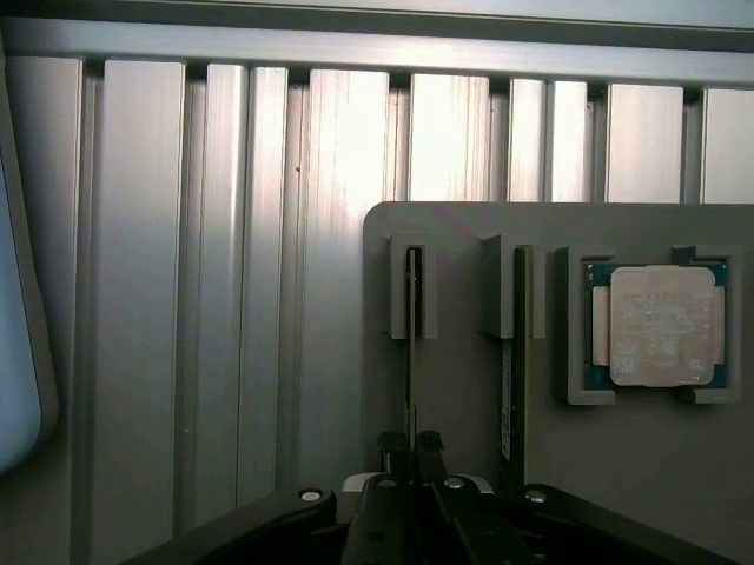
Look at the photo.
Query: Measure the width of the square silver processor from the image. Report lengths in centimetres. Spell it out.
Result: four centimetres
